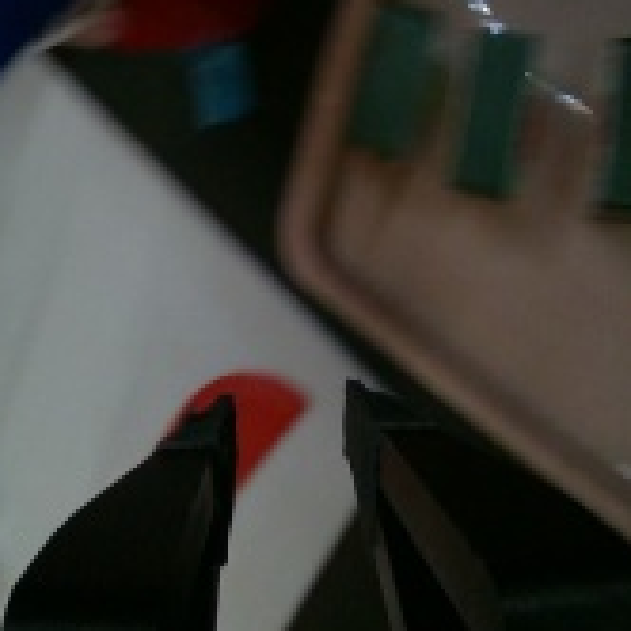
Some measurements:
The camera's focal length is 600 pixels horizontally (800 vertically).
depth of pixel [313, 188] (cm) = 24
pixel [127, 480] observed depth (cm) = 10
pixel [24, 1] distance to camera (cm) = 13
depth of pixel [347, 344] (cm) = 24
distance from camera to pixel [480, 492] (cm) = 9
